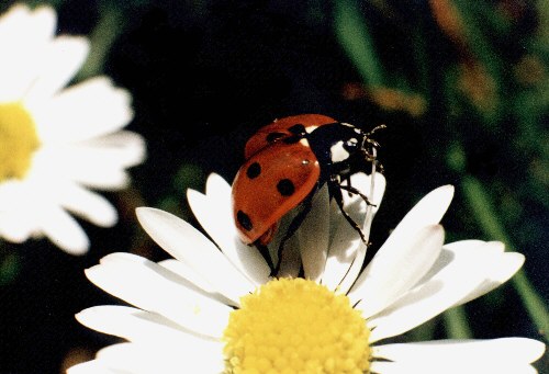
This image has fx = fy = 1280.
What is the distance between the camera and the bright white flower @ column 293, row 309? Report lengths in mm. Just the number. 58
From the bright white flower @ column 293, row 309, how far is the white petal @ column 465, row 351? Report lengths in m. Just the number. 0.008
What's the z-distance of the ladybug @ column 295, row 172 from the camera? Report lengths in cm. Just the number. 5.9
